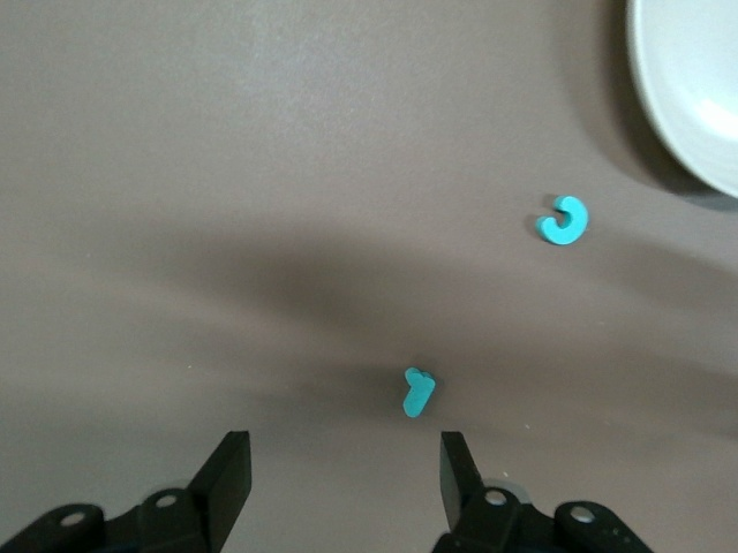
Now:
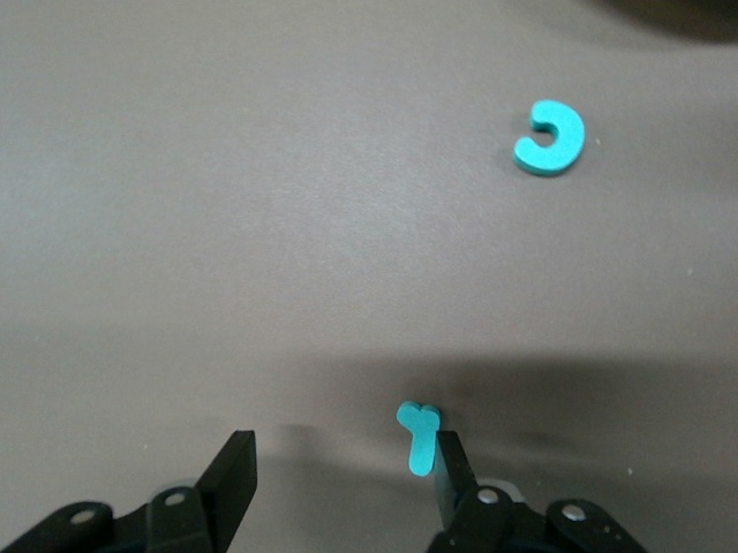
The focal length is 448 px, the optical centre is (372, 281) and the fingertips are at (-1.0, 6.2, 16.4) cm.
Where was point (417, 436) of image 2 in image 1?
[415, 391]
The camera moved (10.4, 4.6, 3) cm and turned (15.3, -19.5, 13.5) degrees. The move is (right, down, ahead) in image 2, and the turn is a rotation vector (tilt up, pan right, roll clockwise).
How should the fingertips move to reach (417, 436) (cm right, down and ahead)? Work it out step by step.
Match in image 1: (415, 391)
Lens distortion: small
Corrected for the turn = (415, 391) rotated by (-15.3, 19.5, -13.5) degrees = (644, 515)
Parallax in x = 644 − 417 = 227 px
Pixels from centre = 644 − 372 = 272 px
Depth = (focal length × move right − pixels from centre × move ahead) ÷ parallax = (448 × 10.4 − 272 × 3) ÷ 227 = (4659.2 − 816) ÷ 227 = 3843.2 ÷ 227 = 16.9 cm
Right of the camera = (x − centre x) × depth ÷ focal length = (417 − 372) × 16.9 ÷ 448 = 1.7 cm
Down from the camera = (y − centre y) × depth ÷ focal length = (436 − 281) × 16.9 ÷ 448 = 5.8 cm
From the fingertips = (right, down, depth) − fingertips = (1.7, 5.8, 16.9) − (-1.0, 6.2, 16.4) = (2.7, -0.4, 0.5) cm
Between the fingers? maybe
